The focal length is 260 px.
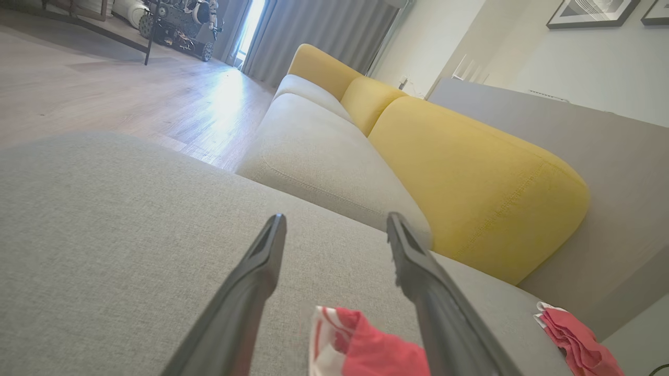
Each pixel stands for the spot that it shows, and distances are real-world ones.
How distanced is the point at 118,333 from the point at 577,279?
0.984 meters

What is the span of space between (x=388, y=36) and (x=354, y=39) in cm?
42.7

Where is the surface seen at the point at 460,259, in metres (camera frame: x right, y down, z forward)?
(0.362, 0.172, 0.730)

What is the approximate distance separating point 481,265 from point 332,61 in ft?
8.291

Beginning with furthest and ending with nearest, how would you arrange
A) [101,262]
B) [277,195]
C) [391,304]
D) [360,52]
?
1. [360,52]
2. [277,195]
3. [391,304]
4. [101,262]

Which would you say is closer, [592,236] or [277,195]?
[277,195]

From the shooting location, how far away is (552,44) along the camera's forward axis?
1.324 meters

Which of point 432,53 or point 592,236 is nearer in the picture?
point 592,236

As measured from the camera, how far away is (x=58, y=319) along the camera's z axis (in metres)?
0.147

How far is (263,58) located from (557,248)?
352.5cm

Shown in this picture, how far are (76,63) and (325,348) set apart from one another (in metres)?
1.882

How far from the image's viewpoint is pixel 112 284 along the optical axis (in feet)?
0.588

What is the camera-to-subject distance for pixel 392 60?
2707mm

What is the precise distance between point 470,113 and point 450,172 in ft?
2.319

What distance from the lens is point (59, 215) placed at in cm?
20.4

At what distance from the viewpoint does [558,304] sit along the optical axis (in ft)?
2.311

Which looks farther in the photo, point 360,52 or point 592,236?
point 360,52

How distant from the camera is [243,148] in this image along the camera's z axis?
141.3 cm

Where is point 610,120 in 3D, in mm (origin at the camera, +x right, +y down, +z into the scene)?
(847, -244, 737)

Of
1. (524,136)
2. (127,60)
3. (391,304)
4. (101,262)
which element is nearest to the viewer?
(101,262)

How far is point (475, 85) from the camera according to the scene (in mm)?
1382

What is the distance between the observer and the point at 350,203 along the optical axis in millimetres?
633

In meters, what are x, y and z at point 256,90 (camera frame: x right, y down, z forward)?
(-0.846, -1.193, 2.762)
